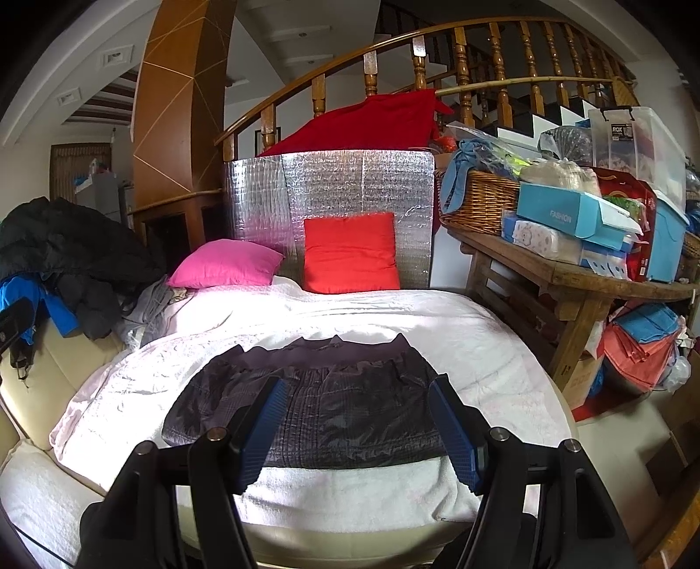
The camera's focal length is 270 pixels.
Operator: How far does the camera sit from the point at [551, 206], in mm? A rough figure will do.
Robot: 540 millimetres
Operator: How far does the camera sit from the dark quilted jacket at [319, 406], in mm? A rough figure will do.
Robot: 414 millimetres
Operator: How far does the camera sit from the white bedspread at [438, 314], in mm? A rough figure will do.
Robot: 832 millimetres
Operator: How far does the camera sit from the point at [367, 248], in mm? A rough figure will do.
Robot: 1144 millimetres
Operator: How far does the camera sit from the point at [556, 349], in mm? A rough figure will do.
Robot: 671 millimetres
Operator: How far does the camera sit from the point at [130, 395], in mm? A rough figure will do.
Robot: 468 millimetres
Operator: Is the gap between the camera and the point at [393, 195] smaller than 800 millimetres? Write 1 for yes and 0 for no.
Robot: 0
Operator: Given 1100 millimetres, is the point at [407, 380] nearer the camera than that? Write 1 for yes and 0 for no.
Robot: 1
